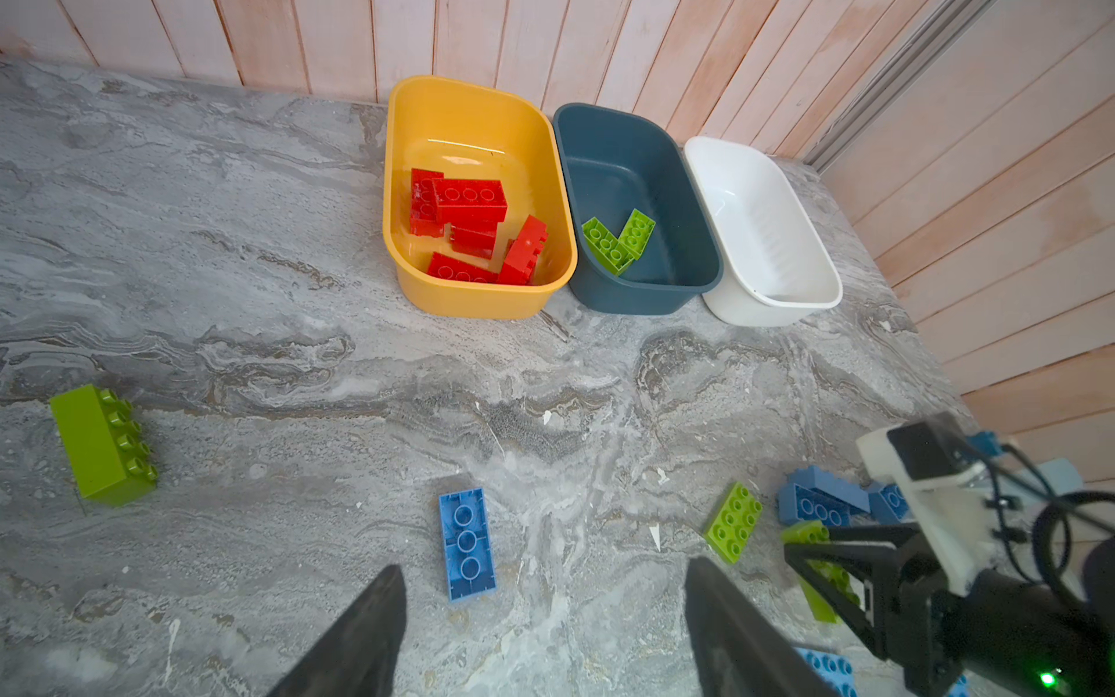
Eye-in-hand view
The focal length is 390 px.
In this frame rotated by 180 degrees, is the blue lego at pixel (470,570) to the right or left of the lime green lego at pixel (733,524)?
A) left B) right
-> B) right
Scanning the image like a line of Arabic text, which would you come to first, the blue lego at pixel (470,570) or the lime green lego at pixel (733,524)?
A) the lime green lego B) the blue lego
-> A) the lime green lego
